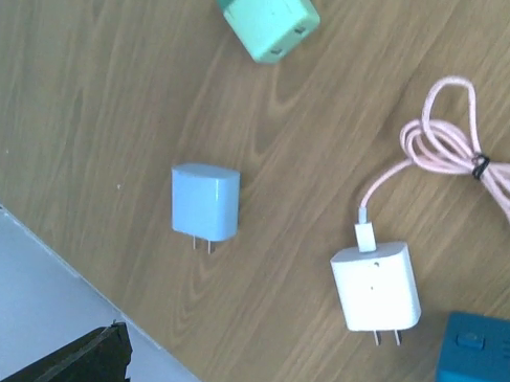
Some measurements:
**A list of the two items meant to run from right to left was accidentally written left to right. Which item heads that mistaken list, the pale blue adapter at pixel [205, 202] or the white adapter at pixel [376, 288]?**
the pale blue adapter

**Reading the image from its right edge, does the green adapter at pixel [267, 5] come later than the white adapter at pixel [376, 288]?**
yes

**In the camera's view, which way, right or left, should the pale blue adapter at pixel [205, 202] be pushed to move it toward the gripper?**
right

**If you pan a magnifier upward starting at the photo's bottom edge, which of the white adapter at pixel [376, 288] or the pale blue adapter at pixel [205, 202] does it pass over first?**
the white adapter

